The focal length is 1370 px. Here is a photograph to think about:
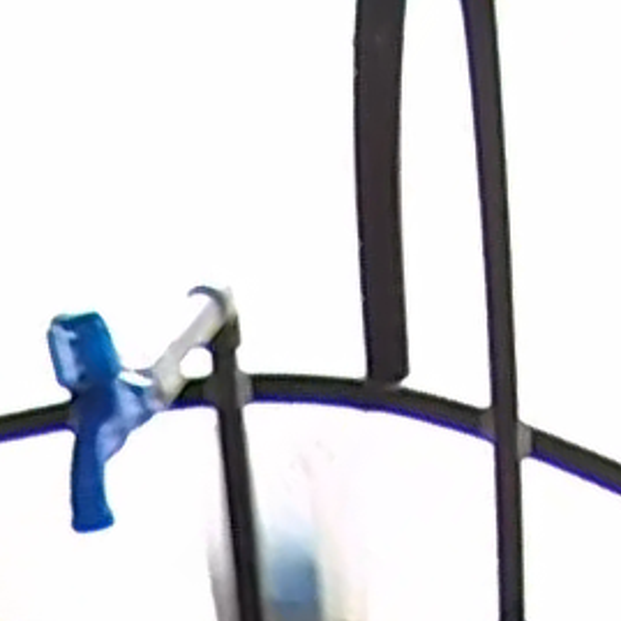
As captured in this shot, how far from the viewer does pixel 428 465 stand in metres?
0.91

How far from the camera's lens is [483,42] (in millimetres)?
650

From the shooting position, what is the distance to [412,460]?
0.91m

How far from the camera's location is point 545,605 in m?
0.88

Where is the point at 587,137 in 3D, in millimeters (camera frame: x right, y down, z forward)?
(264, -164, 1323)

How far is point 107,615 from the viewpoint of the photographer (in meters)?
1.01

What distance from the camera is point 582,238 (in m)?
1.24

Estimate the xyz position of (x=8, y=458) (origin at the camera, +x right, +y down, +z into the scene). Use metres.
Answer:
(-0.209, 0.103, 0.965)

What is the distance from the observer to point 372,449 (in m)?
0.92

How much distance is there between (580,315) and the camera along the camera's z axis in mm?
1278

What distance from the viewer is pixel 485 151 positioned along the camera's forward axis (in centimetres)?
65.7

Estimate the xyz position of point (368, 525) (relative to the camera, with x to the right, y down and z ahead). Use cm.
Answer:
(4.1, 15.4, 98.0)
